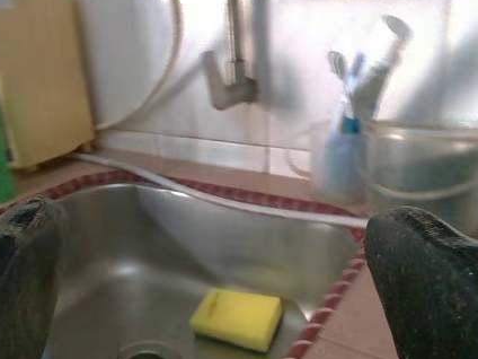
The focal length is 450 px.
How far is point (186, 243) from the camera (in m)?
0.620
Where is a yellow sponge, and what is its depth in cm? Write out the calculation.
Location: (244, 320)
Endpoints: (201, 304), (275, 327)
Size in the image = sqrt((275 - 201)**2 + (327 - 304)**2) = 77 px
True size ~ 9.5 cm
Depth = focal length * true size / size in the image = 450 * 9.5 / 77 = 55.5 cm
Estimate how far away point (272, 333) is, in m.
0.519
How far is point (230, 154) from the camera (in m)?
0.630
